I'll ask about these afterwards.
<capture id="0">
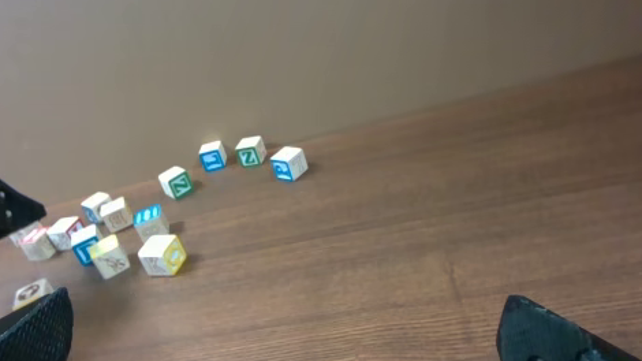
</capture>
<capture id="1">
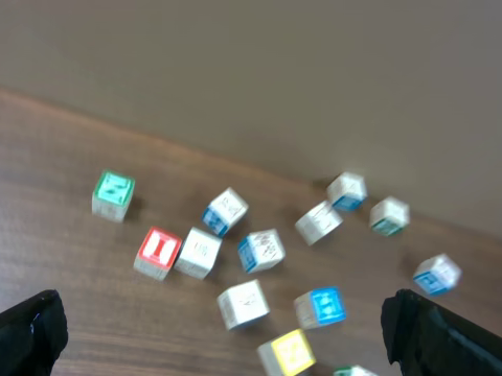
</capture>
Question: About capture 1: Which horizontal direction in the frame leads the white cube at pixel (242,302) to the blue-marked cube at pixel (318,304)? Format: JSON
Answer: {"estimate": "right"}

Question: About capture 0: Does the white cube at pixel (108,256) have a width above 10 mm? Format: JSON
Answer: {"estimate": true}

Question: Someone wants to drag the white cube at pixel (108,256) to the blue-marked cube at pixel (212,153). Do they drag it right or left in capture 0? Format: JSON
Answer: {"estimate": "right"}

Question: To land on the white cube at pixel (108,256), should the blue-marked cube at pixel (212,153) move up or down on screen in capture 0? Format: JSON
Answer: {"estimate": "down"}

